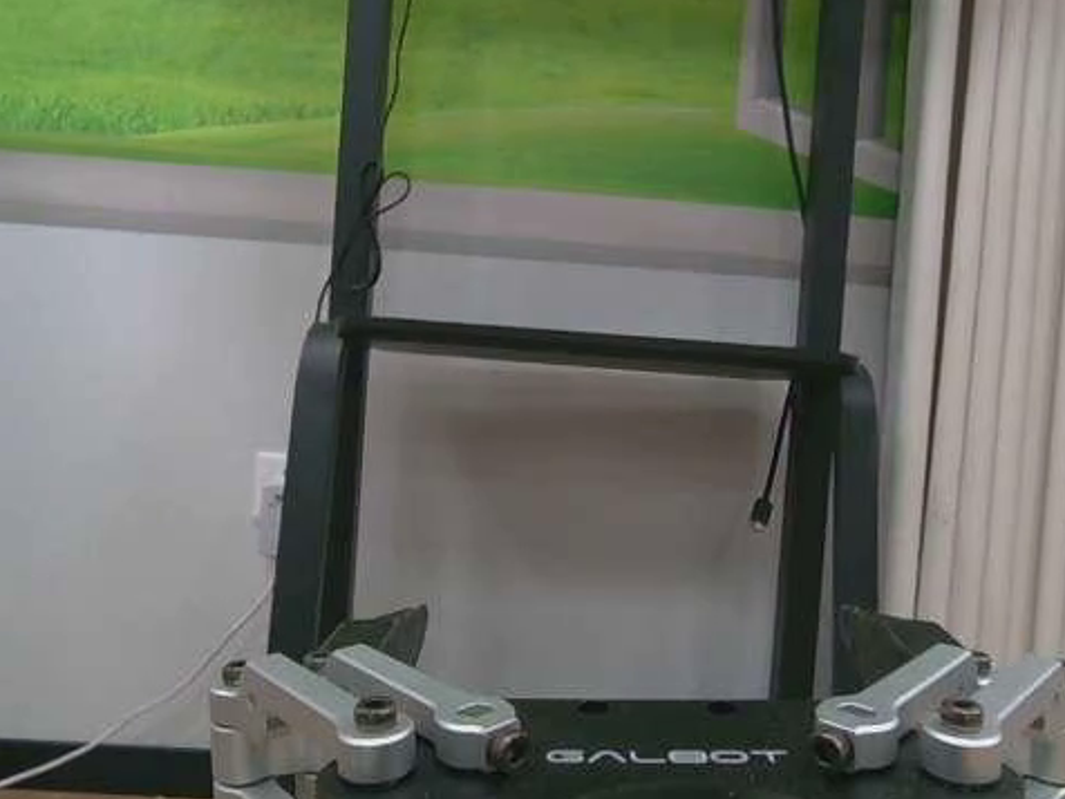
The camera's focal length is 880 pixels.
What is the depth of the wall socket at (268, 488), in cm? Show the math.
Real size ≈ 12.6 cm
Edge pixels: (263, 555), (271, 452)
Apparent size = √((271 − 263)² + (555 − 452)²) = 103 px
Distance = focal length × real size ÷ apparent size = 880 × 12.6 ÷ 103 = 107.7 cm
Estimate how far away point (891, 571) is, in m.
0.973
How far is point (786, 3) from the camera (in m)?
1.076
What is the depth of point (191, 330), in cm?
106.1
